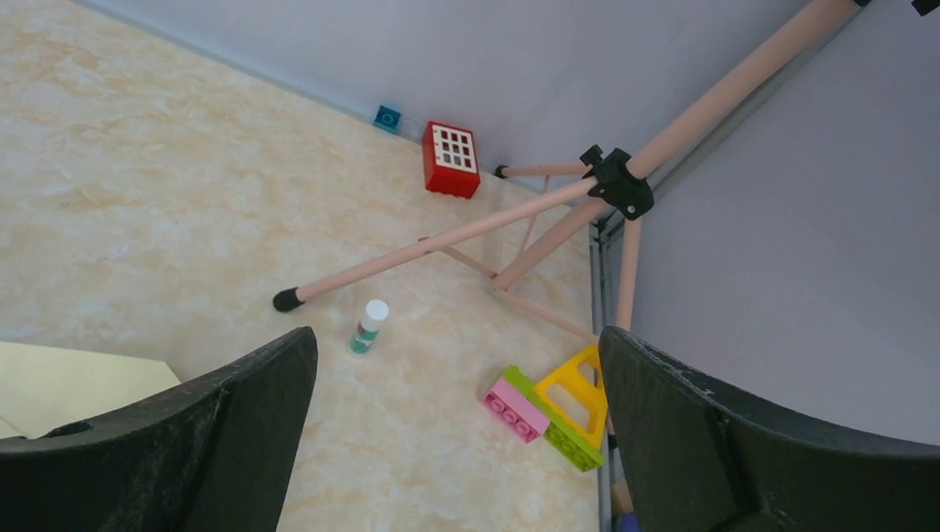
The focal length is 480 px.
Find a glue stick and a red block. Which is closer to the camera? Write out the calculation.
Glue stick: pixel (377, 309), depth ≈ 40.0 cm
Red block: pixel (451, 169), depth ≈ 60.2 cm
Compare the depths: 40.0 < 60.2
Closer to the camera: glue stick
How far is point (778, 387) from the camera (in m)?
0.412
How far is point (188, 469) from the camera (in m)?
0.079
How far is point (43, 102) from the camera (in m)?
0.469
